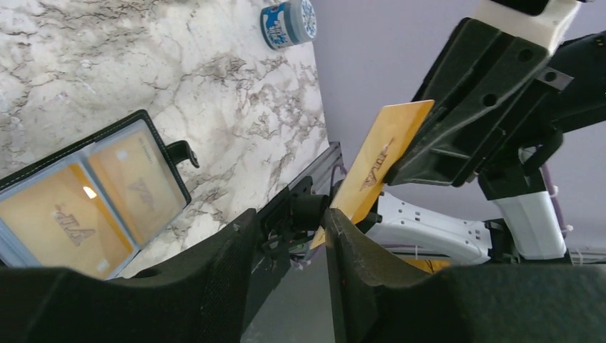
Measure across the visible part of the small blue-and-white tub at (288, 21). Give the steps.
Actual span: about 9.2 cm
Edges: (261, 31), (315, 16)
Span in pixels = sqrt((315 - 261)^2 + (31 - 16)^2) = 56 px
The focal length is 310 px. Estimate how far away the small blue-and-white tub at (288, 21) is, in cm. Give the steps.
Depth = focal length * actual span / span in pixels = 310 * 9.2 / 56 = 50.9 cm
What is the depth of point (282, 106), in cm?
53.8
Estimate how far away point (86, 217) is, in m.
0.222
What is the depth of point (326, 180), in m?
0.721
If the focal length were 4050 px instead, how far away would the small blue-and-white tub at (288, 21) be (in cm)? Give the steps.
Depth = focal length * actual span / span in pixels = 4050 * 9.2 / 56 = 665.4 cm
